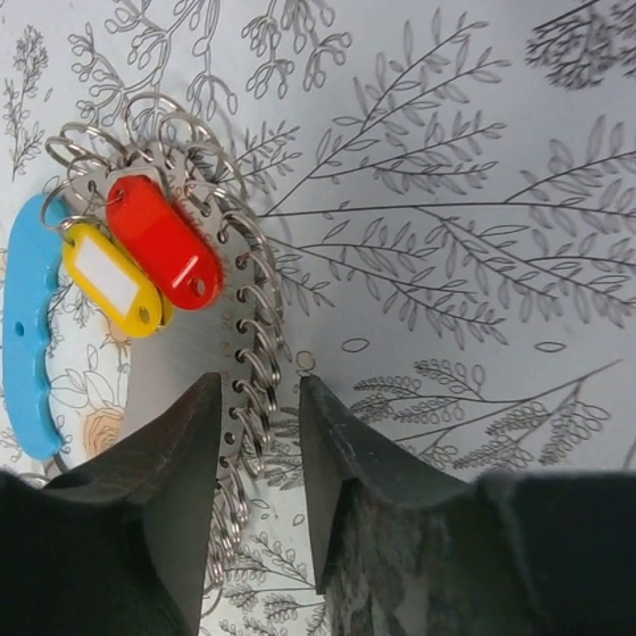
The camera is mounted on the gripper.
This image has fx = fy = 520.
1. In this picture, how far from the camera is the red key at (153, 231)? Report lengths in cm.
15.9 centimetres
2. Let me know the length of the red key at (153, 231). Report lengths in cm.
5.0 centimetres
